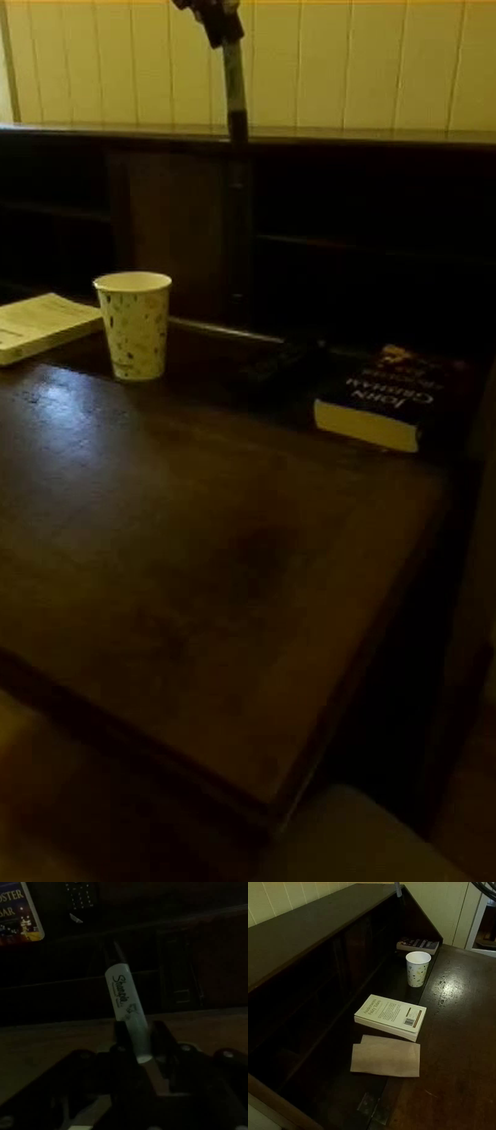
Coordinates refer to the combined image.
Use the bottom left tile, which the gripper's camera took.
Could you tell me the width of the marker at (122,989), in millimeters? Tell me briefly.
Side to side, the width of the marker at (122,989) is about 21 mm.
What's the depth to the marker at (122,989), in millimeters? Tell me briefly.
The range from the camera to the marker at (122,989) is 194 mm.
